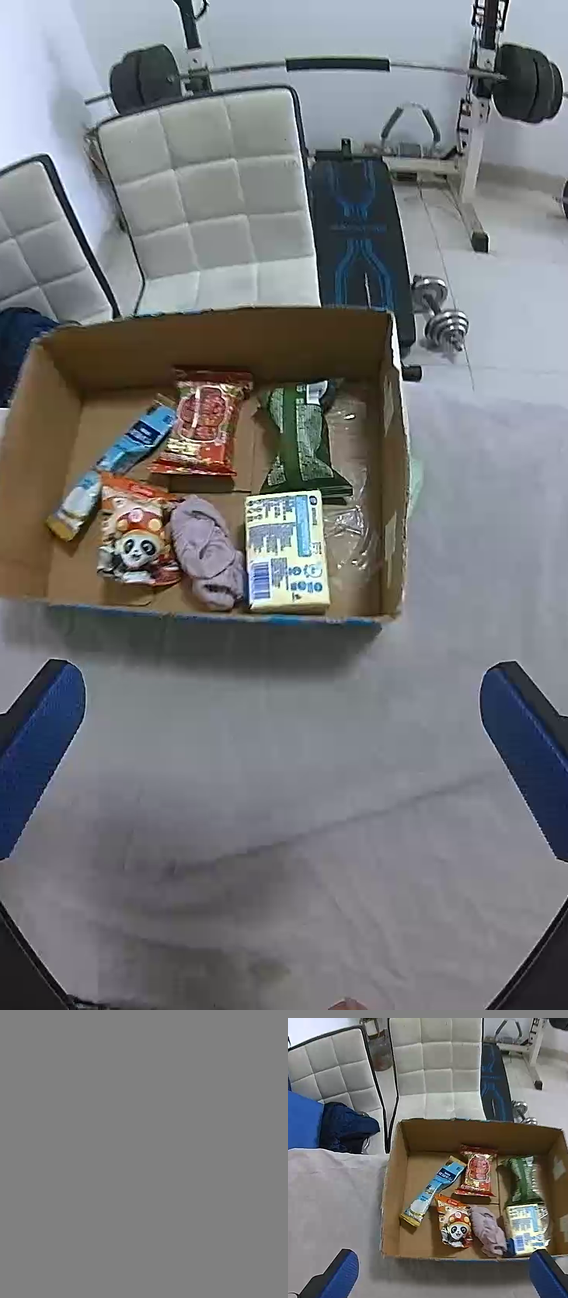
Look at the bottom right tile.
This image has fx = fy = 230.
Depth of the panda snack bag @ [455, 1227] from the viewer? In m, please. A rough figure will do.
0.40
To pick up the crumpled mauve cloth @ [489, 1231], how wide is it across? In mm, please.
45
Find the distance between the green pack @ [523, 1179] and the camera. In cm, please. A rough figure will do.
43
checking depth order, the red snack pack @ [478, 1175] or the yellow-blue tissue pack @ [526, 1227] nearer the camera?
yellow-blue tissue pack
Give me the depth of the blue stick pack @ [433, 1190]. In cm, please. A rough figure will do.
44
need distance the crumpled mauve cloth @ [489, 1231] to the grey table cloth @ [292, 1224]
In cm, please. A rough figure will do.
43
